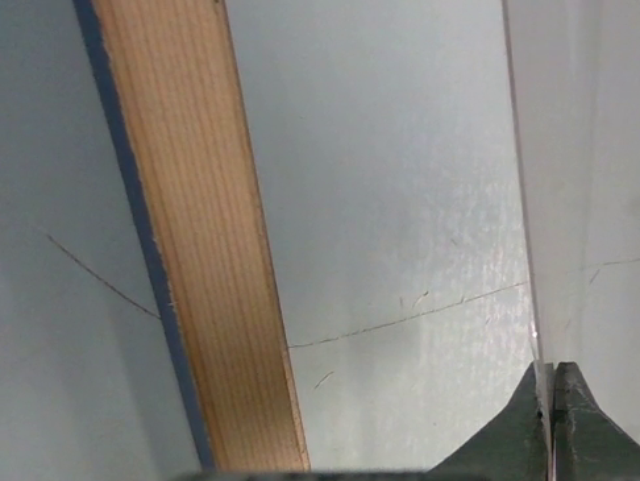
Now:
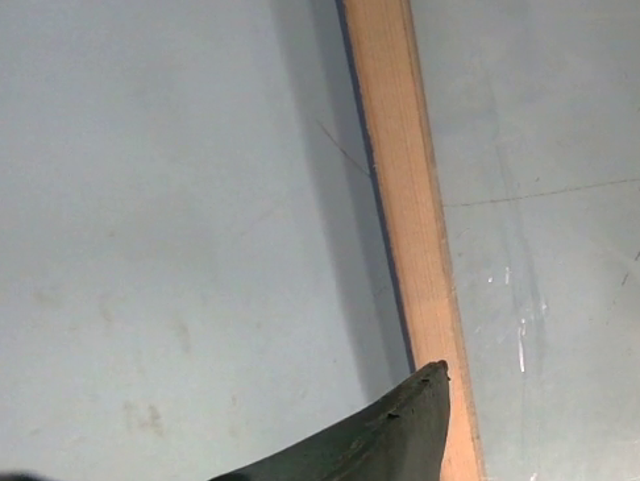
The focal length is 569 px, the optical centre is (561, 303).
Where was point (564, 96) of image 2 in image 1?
[463, 183]
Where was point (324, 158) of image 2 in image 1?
[83, 300]
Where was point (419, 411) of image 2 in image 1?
on the gripper
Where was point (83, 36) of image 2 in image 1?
out of view
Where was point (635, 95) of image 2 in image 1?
[545, 178]
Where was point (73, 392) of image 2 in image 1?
out of view
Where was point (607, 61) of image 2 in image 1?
[515, 137]
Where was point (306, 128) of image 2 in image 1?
[41, 253]
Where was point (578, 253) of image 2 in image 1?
[478, 376]
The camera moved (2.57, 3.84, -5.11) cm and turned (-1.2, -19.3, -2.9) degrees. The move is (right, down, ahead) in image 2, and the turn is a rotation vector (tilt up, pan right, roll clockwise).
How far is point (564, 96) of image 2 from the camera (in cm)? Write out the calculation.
In image 1: (463, 183)
Lens distortion: small
Without the rotation = (463, 183) rotated by (1.2, 19.3, 2.9) degrees = (663, 170)
Shift in x = 663 − 564 = 99 px
Pixels from centre = 663 − 561 = 102 px
Depth = (focal length × move right − pixels from centre × move ahead) / shift = (569 × 2.57 − 102 × (-5.11)) / 99 = (1462.33 − (-521.22)) / 99 = 1983.55 / 99 = 20.0 cm
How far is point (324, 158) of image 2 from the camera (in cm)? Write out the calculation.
In image 1: (83, 300)
Lens distortion: small
Without the rotation = (83, 300) rotated by (1.2, 19.3, 2.9) degrees = (346, 274)
Shift in y = 274 − 158 = 116 px
Pixels from centre = 274 − 303 = -29 px
Depth = (focal length × move down − pixels from centre × move ahead) / shift = (569 × 3.84 − (-29) × (-5.11)) / 116 = (2184.96 − 148.19) / 116 = 2036.77 / 116 = 17.6 cm
